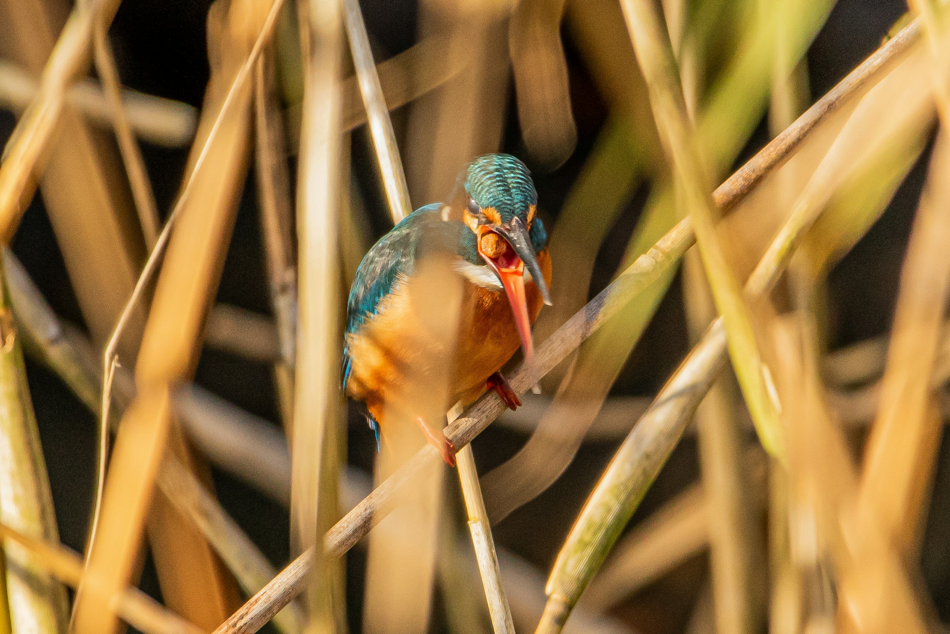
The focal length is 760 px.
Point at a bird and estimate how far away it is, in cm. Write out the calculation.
Pixel: (485, 279)
Endpoints: (376, 442), (524, 165)
Apparent size = √((524 − 376)² + (442 − 165)²) = 314 px
Real size ≈ 9.3 cm
Distance from the camera = focal length × real size / apparent size = 760 × 9.3 / 314 = 22.5 cm
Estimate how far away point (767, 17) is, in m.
0.16
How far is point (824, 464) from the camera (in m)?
0.13
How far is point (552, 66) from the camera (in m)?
0.18
